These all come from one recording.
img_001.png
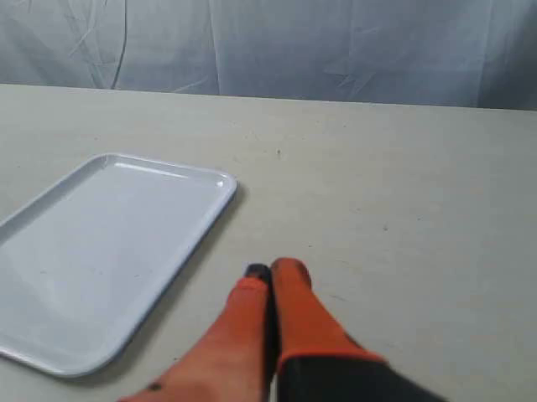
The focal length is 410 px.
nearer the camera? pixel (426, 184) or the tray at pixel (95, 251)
the tray at pixel (95, 251)
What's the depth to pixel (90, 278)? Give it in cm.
36.0 cm
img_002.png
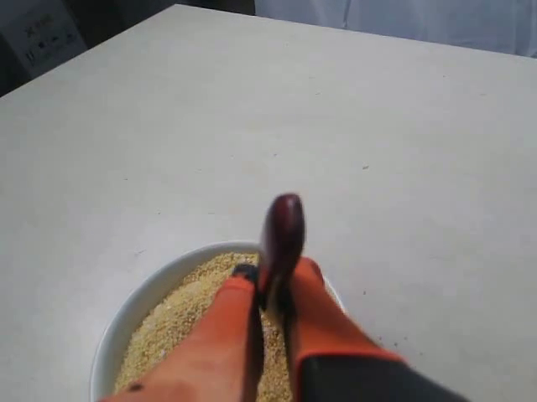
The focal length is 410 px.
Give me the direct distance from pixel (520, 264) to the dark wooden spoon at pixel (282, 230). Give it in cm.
25.3 cm
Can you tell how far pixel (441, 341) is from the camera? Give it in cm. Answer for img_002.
24.2 cm
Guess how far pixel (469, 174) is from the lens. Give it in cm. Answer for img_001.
48.6 cm
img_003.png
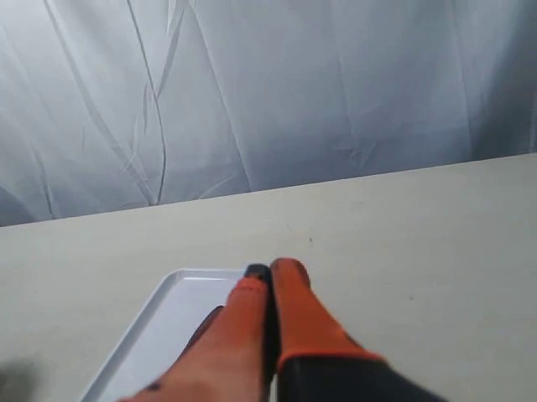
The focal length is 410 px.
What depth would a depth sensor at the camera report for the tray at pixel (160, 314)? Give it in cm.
58.1 cm
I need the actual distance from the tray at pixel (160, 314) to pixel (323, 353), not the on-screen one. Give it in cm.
55.5 cm
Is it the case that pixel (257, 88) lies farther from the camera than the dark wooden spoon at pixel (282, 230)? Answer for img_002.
yes
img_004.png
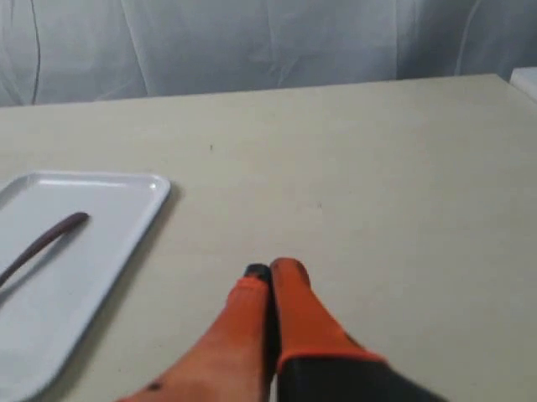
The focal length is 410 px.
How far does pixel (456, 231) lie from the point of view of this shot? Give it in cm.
38.0 cm
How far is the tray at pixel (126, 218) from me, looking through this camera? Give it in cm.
42.7 cm
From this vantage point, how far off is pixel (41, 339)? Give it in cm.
31.4 cm
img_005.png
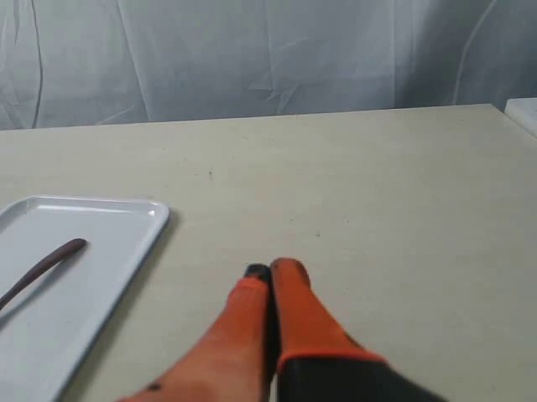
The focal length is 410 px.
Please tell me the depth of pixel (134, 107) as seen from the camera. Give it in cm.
81.2 cm
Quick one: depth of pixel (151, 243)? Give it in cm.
41.8 cm
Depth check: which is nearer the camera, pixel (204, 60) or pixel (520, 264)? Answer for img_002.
pixel (520, 264)
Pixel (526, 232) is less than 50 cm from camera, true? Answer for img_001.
yes
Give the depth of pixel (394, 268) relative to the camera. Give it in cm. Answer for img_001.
36.5 cm
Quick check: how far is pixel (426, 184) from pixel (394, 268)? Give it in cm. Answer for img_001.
14.6 cm
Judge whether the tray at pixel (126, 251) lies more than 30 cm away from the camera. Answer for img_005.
yes
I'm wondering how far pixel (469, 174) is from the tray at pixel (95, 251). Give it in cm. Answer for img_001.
41.4 cm
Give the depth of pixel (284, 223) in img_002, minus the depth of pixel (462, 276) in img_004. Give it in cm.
-26.1 cm
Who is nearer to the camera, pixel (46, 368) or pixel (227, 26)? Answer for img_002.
pixel (46, 368)
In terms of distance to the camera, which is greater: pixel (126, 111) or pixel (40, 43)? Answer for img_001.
pixel (40, 43)
